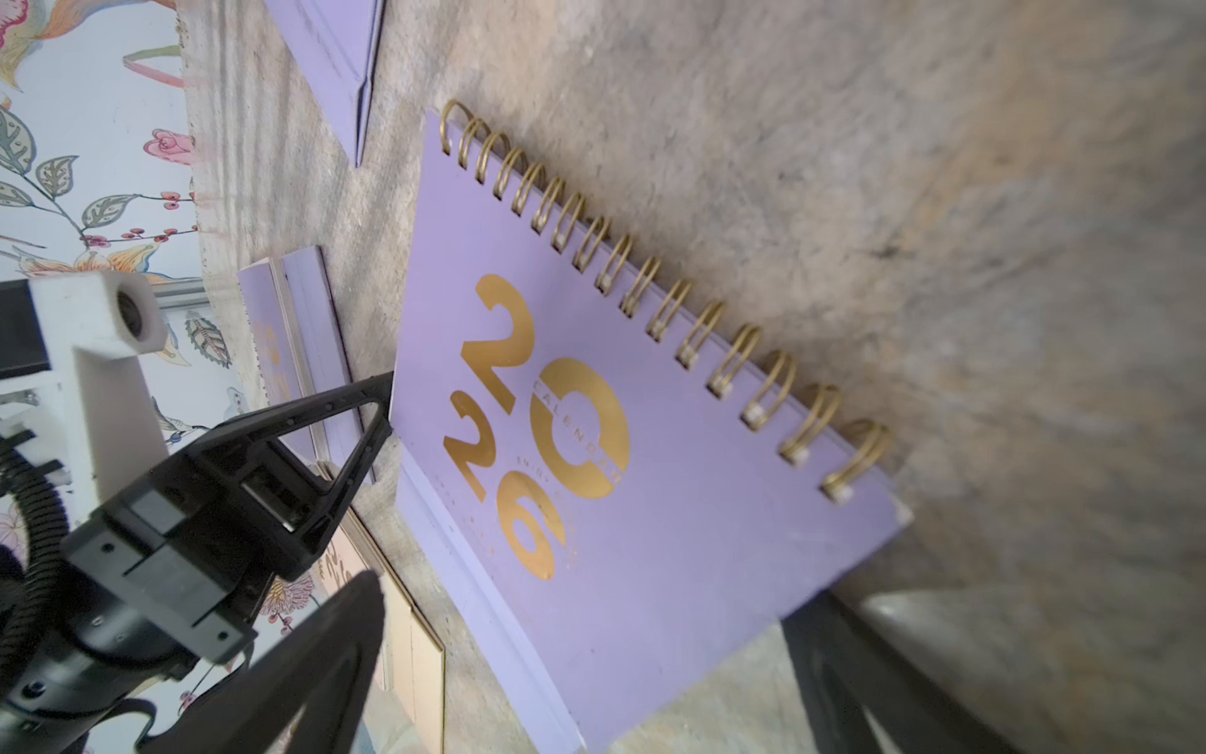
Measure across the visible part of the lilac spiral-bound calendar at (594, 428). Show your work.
Real span ≈ 14.7 cm
Endpoints: (419, 188), (749, 640)
Span in the image = √((749 − 419)² + (640 − 188)²) = 560 px
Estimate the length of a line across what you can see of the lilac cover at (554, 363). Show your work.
Real span ≈ 14.8 cm
Endpoints: (420, 180), (754, 636)
Span in the image = √((754 − 420)² + (636 − 180)²) = 565 px
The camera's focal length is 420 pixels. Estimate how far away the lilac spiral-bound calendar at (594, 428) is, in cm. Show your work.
Distance from the camera = focal length × real span ÷ span in the image = 420 × 14.7 ÷ 560 = 11.0 cm
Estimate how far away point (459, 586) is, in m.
0.215
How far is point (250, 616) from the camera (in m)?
0.159
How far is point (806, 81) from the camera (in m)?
0.073
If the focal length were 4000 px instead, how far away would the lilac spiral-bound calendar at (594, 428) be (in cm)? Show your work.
Distance from the camera = focal length × real span ÷ span in the image = 4000 × 14.7 ÷ 560 = 105.0 cm
